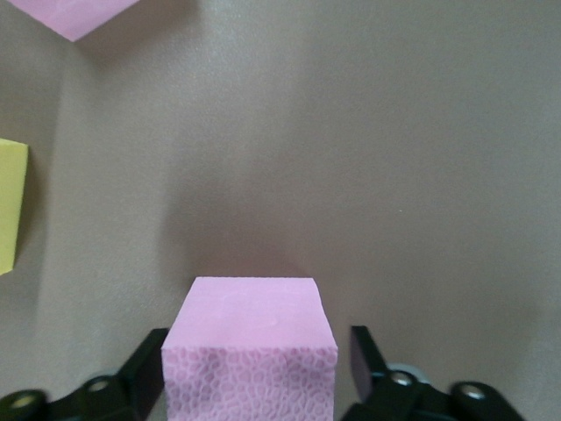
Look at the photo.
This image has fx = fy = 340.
(1) Which direction should the yellow block at [12, 151] be nudged, left or right, to bring it sideways toward the pink block at [250, 348] in the picture?
Solution: right
(2) If columns are counted from the image's right edge, is the yellow block at [12, 151]'s column number minus the pink block at [250, 348]'s negative or positive?
Solution: positive
